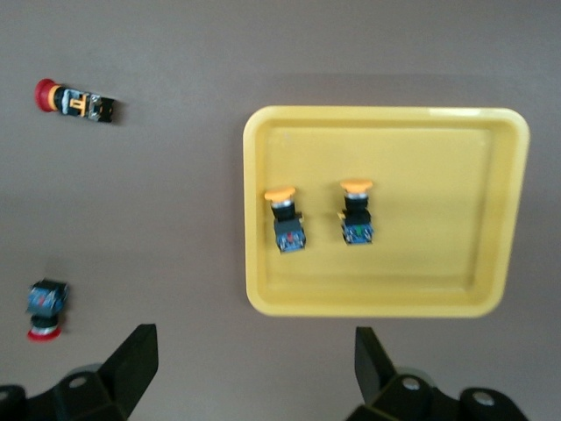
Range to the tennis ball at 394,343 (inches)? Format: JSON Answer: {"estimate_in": null}
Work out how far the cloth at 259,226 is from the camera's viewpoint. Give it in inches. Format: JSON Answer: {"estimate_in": null}
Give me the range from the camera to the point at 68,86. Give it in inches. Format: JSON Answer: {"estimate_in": 16.1}
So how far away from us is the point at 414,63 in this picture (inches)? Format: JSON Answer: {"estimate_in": 15.6}
